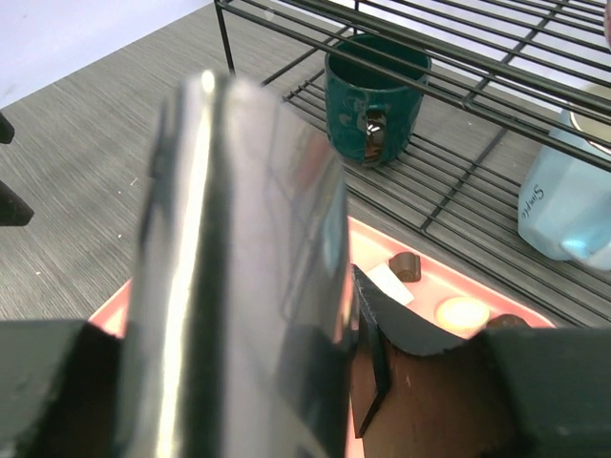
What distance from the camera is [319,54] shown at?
1.614 ft

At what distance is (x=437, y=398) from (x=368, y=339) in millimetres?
32

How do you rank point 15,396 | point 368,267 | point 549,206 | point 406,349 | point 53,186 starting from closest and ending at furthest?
point 15,396, point 406,349, point 549,206, point 368,267, point 53,186

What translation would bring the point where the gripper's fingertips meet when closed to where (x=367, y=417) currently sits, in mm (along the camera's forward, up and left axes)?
(-66, -24, -16)

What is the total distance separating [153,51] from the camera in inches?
20.58

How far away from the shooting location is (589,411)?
30 millimetres

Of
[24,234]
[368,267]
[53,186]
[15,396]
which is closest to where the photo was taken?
[15,396]

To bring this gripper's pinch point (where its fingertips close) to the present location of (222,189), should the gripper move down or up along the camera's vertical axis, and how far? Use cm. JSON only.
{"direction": "up", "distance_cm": 2.5}

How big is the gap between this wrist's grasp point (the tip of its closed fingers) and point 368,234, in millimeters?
178

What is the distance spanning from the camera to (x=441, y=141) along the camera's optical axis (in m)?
0.39

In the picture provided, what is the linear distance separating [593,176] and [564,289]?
0.11 meters

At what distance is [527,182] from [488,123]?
5.99 inches

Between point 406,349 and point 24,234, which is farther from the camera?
point 24,234

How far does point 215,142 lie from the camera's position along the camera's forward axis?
7.6 centimetres

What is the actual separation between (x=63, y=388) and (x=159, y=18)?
74.0cm

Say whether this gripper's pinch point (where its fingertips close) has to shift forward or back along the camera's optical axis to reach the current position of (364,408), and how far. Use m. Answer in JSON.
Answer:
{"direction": "back", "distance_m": 0.064}

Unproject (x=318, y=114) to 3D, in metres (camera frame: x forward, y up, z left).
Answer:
(0.418, 0.127, -0.013)

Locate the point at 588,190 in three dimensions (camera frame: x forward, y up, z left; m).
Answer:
(0.222, 0.023, -0.169)

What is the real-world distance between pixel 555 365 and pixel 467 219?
31.3cm

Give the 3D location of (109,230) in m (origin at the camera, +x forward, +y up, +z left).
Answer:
(0.346, -0.002, 0.184)

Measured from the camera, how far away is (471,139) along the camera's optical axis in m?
0.39

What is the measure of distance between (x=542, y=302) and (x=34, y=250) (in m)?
0.43

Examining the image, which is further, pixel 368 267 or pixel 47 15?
pixel 47 15

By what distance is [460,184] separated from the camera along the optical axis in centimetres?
34.6

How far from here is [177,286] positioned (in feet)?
0.20

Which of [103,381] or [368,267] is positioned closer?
[103,381]

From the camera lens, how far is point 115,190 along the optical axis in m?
0.37
